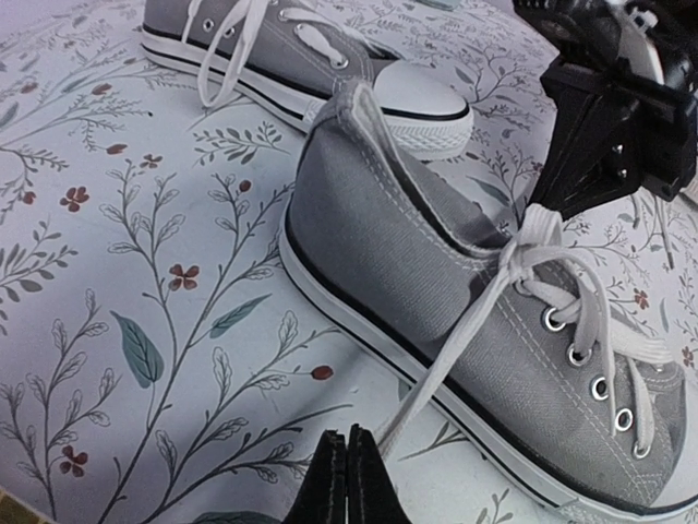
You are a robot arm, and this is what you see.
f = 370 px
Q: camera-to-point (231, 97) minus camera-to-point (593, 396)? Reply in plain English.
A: 115 mm.
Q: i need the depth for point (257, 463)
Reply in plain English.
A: The depth is 112 mm.
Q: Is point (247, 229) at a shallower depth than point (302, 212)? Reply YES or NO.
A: NO
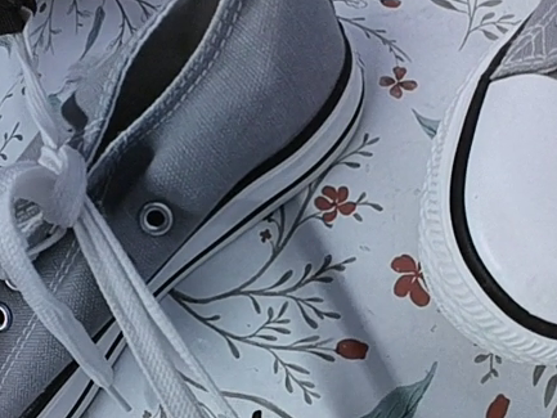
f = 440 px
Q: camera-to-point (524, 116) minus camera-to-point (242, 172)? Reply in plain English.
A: -26 mm.
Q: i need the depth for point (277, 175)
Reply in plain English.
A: The depth is 127 mm.
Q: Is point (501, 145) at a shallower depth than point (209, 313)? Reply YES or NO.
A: YES
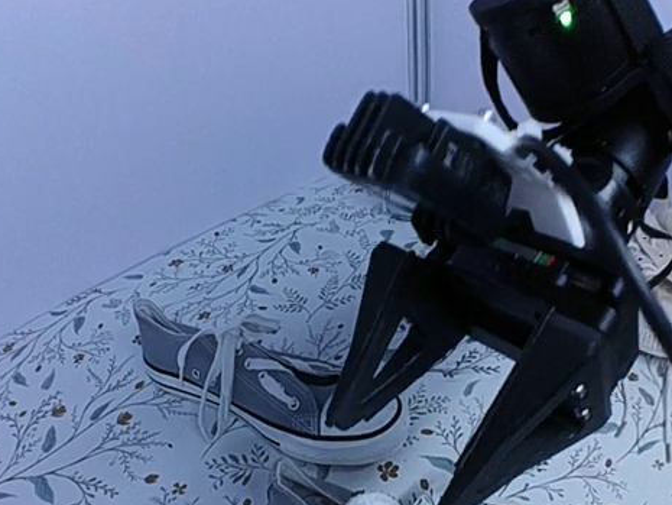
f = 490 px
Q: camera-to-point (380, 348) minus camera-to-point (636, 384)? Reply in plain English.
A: -182 mm.
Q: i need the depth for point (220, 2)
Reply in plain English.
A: The depth is 564 mm.
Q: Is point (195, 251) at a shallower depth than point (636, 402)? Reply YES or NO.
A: NO
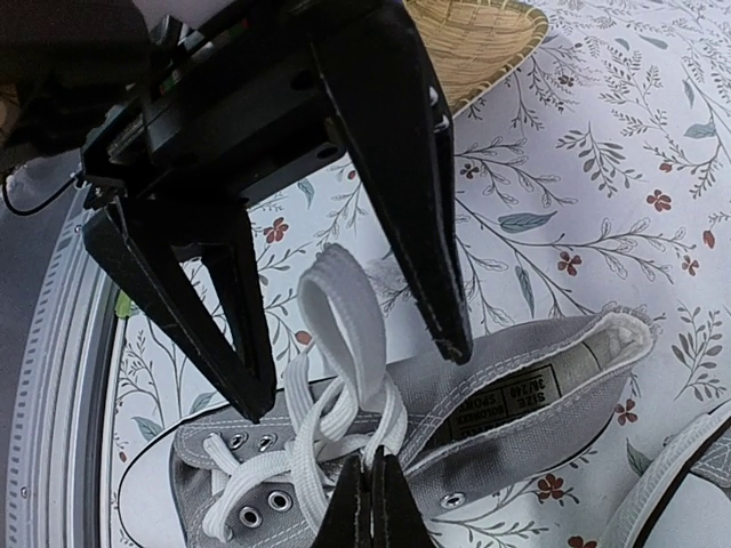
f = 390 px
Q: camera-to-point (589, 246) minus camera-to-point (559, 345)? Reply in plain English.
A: 77 mm.
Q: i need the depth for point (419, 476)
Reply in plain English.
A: The depth is 112 mm.
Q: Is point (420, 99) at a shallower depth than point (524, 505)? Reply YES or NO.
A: YES
